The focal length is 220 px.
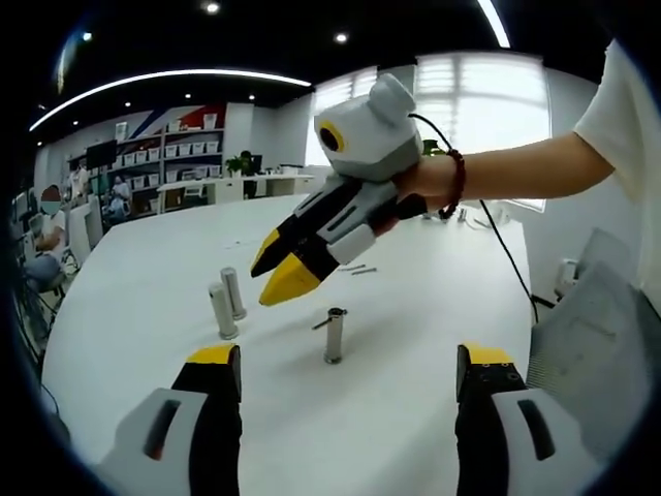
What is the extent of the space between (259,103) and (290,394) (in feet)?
19.544

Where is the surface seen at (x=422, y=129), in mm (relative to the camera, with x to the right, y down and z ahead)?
(950, -1507, 2275)

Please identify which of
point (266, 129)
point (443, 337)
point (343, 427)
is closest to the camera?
point (343, 427)

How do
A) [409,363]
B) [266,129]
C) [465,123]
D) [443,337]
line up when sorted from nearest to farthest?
[409,363], [443,337], [465,123], [266,129]

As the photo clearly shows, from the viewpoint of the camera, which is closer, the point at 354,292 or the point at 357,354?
the point at 357,354

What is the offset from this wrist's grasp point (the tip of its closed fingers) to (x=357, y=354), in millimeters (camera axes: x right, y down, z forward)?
(9, 51, 98)

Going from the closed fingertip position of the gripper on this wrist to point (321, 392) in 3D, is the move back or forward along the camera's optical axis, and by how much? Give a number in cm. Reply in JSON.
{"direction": "forward", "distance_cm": 5.1}

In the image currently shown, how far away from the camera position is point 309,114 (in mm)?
3786

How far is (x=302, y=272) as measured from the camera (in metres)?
0.159

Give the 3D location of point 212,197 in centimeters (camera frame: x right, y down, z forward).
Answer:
(-190.9, -77.1, 263.4)

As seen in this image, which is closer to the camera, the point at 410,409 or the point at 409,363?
the point at 410,409

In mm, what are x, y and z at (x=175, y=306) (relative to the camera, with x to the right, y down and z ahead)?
(-245, 78, 235)

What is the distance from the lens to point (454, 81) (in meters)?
1.763

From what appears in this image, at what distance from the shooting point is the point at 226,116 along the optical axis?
384.2 cm

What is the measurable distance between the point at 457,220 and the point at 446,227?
0.768 ft

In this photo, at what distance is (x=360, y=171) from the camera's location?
0.522ft

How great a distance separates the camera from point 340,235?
153mm

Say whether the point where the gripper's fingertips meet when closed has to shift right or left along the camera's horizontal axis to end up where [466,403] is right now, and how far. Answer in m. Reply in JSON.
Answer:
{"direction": "right", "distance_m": 0.046}

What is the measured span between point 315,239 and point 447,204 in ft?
0.413

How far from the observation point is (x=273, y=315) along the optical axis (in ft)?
0.854

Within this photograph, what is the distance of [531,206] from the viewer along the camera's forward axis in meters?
1.601

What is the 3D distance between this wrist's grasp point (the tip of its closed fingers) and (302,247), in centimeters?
8.5

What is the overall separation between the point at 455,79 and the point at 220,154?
4782 millimetres

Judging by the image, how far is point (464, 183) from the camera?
169 mm

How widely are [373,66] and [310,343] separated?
3.812m

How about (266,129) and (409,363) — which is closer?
(409,363)

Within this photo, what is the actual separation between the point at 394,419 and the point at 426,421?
0.096 ft
